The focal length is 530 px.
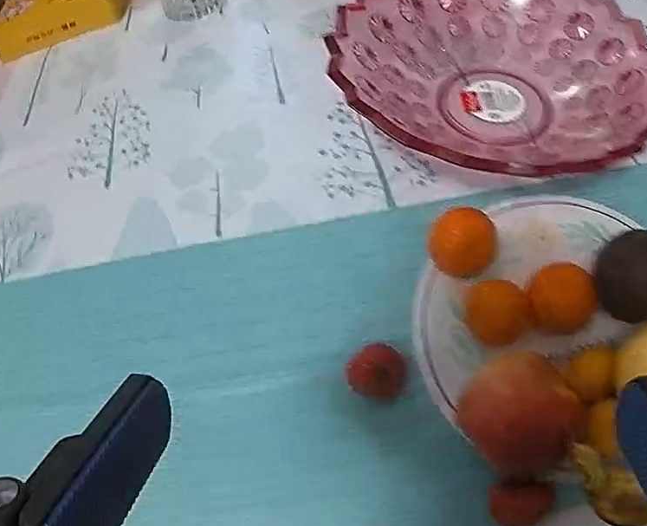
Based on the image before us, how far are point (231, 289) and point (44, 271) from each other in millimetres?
165

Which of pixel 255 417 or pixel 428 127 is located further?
pixel 428 127

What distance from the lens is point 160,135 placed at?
44.9cm

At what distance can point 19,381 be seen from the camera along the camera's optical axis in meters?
0.341

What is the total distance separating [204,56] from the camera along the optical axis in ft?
1.650

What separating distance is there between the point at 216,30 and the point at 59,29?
21.9 centimetres

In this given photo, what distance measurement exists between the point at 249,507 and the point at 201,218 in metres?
0.211

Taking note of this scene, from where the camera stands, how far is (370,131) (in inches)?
16.58

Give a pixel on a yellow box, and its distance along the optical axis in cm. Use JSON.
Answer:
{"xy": [61, 20], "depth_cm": 54.8}

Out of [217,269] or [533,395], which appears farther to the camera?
[217,269]

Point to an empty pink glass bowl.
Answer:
(499, 76)

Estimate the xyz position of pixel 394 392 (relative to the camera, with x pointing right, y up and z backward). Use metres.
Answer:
(0.039, -0.074, -0.295)

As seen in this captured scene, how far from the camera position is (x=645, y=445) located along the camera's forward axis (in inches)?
3.56

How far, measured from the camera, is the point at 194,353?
33.9 cm

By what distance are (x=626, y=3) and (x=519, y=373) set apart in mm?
497

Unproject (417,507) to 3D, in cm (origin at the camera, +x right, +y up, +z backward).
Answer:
(4.9, -13.7, -27.3)

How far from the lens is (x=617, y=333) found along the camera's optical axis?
308mm

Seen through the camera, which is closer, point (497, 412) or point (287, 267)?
point (497, 412)

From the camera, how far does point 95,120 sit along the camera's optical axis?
1.554 ft
